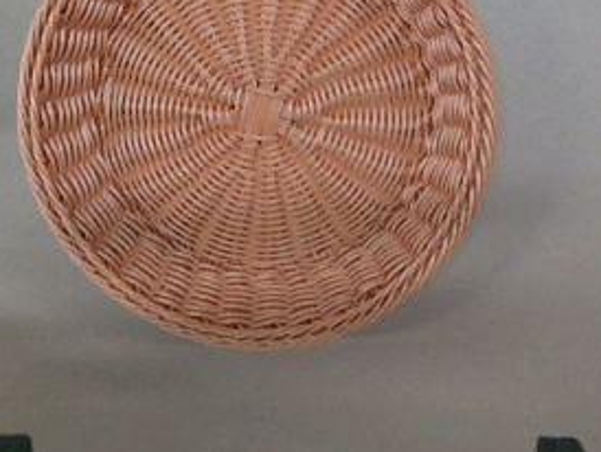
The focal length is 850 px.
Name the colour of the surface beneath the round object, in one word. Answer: Grey
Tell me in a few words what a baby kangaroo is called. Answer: It's called a joey.
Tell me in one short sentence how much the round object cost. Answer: I can't tell its price from the photo.
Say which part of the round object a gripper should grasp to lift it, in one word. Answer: Rim
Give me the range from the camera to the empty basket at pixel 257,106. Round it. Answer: 0.56 m
